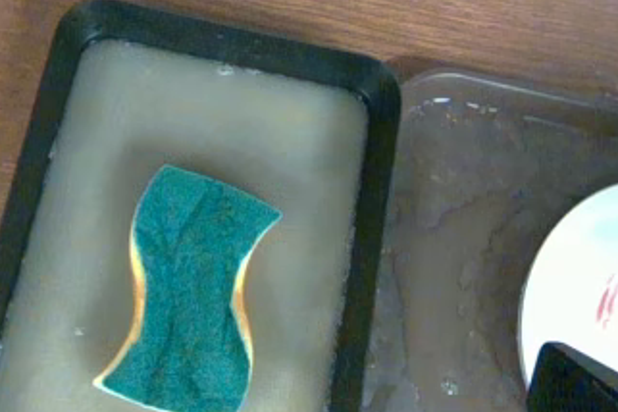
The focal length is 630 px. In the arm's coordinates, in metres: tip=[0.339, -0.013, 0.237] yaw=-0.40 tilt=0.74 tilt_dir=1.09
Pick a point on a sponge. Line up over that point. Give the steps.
Sponge: pixel (180, 368)
Going straight down, the gripper lands at: (188, 355)
Offset right in the picture ≈ -0.004 m
Offset up in the picture ≈ -0.007 m
Picture right, in the arm's axes = (cos(yaw), sin(yaw)) = (cos(-0.40), sin(-0.40)) = (0.921, -0.389)
Picture up, in the arm's axes = (-sin(yaw), cos(yaw)) = (0.389, 0.921)
Move = offset right × picture right + offset up × picture up = -0.004 × (0.921, -0.389) + (-0.007) × (0.389, 0.921) = (-0.006, -0.005) m
Goal = tip + move = (0.339, -0.013) + (-0.006, -0.005) = (0.333, -0.018) m
Length of the move = √((-0.006)² + (-0.005)²) = 0.008 m
Lined up before the move (within 0.02 m)? 0.008 < 0.02, so yes
